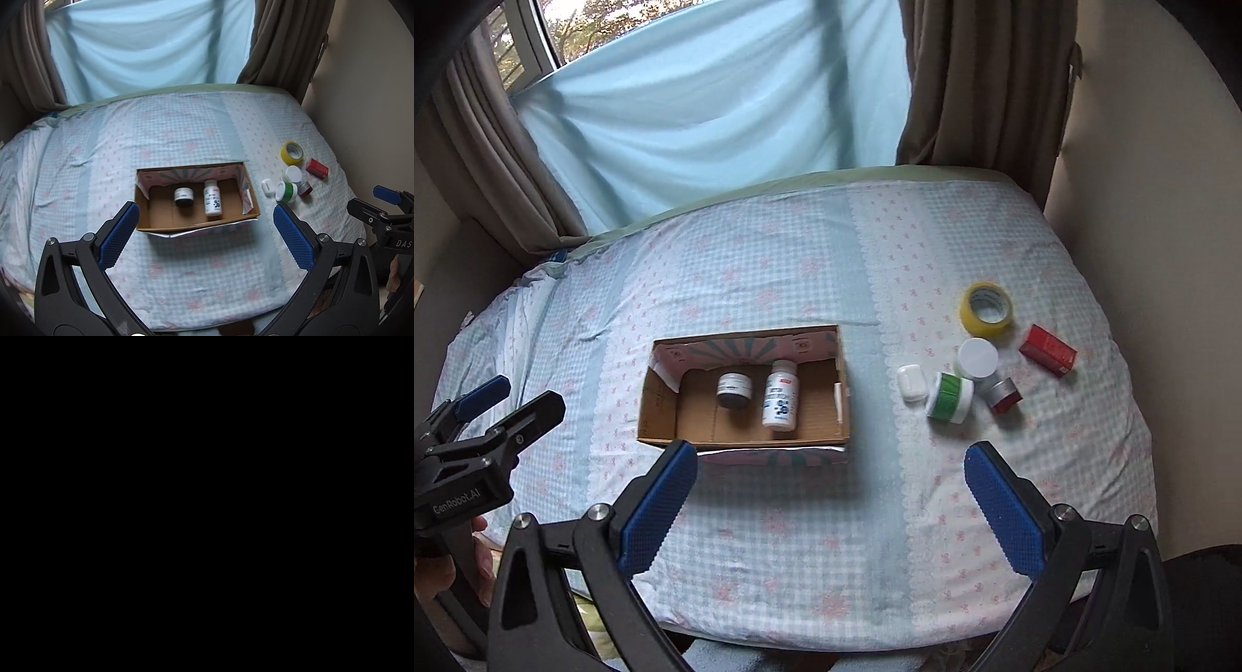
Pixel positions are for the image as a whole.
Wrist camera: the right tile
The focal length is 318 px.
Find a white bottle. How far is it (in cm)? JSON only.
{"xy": [780, 395], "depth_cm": 46.1}
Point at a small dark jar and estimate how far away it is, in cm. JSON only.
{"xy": [734, 390], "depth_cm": 47.1}
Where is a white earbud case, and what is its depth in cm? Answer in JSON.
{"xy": [912, 382], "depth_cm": 47.8}
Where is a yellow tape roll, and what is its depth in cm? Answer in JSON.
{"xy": [985, 309], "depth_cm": 52.8}
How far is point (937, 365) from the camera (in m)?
0.501
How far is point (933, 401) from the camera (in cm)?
42.6
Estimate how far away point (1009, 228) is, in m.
0.605
